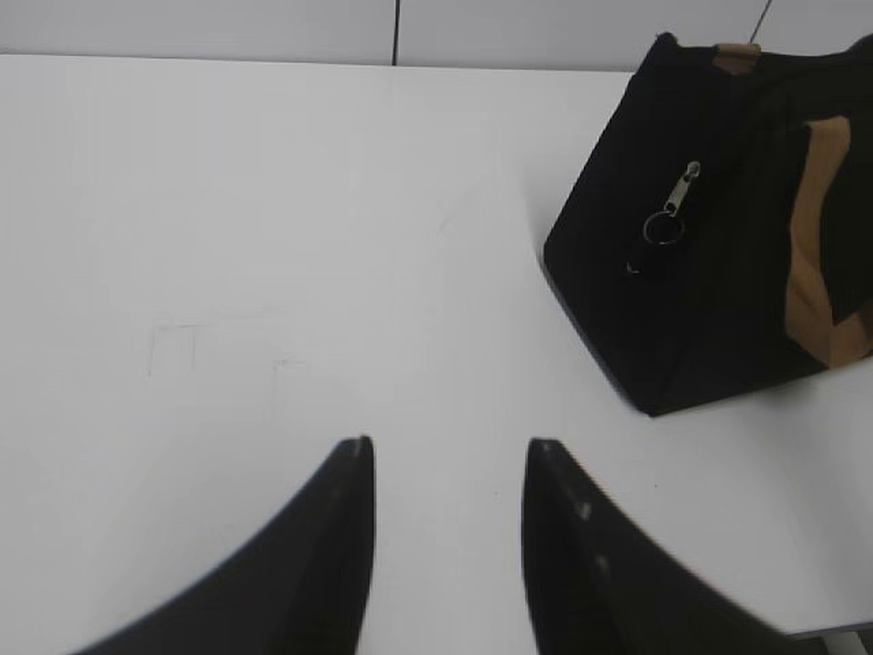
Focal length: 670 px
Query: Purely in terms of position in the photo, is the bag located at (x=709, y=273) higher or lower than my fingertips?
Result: higher
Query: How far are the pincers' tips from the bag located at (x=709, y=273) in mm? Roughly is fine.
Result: 286 mm
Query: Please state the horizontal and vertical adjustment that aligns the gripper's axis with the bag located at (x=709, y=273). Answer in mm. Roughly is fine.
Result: 143 mm to the right, 42 mm down
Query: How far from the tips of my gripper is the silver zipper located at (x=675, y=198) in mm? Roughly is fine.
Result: 302 mm
